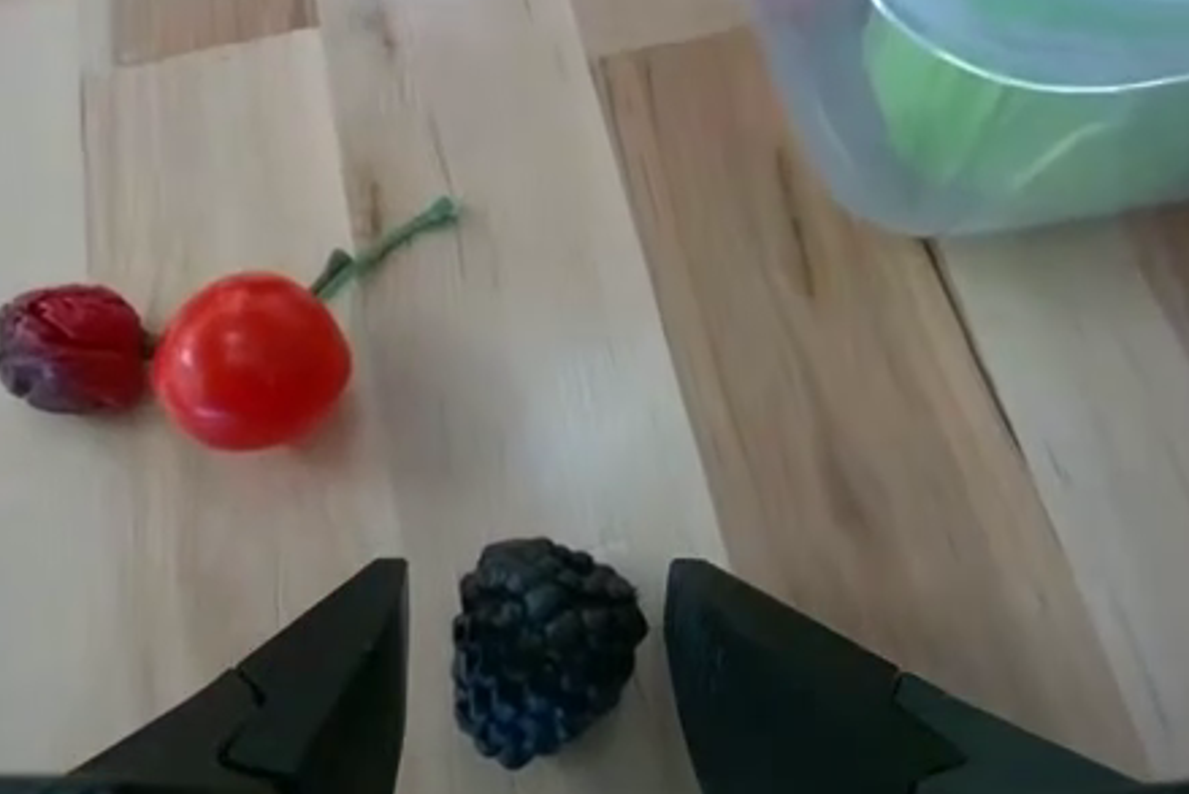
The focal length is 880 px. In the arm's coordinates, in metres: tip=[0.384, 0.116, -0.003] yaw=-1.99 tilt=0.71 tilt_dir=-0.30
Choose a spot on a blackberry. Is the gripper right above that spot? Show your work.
Blackberry: pixel (551, 630)
Where the gripper would land: (556, 605)
Offset right in the picture ≈ 0.000 m
Offset up in the picture ≈ -0.004 m
Picture right, in the arm's axes = (cos(yaw), sin(yaw)) = (cos(-1.99), sin(-1.99)) = (-0.407, -0.913)
Picture up, in the arm's axes = (-sin(yaw), cos(yaw)) = (0.913, -0.407)
Move = offset right · picture right + offset up · picture up = 0.000 · (-0.407, -0.913) + (-0.004) · (0.913, -0.407) = (-0.004, 0.002) m
Target = tip + move = (0.384, 0.116) + (-0.004, 0.002) = (0.380, 0.118) m
Distance to move = √((-0.004)² + 0.002²) = 0.004 m
Lined up (within 0.02 m)? 0.004 < 0.02, so yes
